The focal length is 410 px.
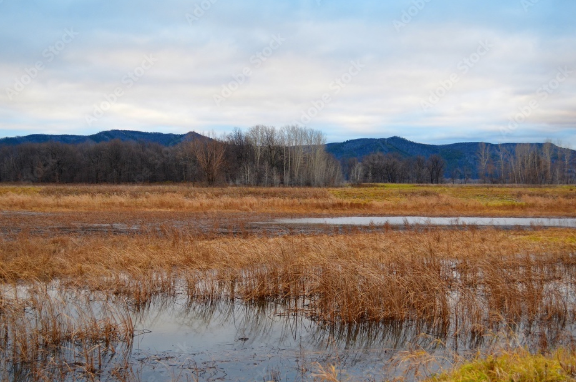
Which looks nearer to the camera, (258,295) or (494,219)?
(258,295)

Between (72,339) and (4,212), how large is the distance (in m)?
28.3

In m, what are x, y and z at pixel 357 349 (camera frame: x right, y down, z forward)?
(1.28, 2.91, 7.52)

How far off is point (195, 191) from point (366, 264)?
4557cm

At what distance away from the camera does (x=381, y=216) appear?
32695 mm

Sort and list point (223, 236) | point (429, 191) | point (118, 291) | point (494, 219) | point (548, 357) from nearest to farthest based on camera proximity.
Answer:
point (548, 357)
point (118, 291)
point (223, 236)
point (494, 219)
point (429, 191)

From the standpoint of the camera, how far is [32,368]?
653 cm

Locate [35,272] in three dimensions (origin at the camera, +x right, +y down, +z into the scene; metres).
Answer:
(-7.02, 2.28, 11.35)

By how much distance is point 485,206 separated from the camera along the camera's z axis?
40.7m

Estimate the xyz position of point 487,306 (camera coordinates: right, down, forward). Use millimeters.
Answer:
(4527, 2622, 9325)

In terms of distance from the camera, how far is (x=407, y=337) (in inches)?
322

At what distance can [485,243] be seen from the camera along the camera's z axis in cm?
1582

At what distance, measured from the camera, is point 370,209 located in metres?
37.8

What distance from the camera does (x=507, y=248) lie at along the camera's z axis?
14187mm

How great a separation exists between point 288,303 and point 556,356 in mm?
5792

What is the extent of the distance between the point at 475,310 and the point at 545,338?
128 centimetres

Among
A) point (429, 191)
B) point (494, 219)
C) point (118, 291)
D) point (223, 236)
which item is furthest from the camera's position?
point (429, 191)

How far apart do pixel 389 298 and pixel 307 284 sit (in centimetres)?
253

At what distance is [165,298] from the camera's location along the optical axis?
418 inches

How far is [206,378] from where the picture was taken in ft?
20.6

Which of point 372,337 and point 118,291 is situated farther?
point 118,291

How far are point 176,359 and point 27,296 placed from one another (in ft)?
16.4

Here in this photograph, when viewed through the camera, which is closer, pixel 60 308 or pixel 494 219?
pixel 60 308
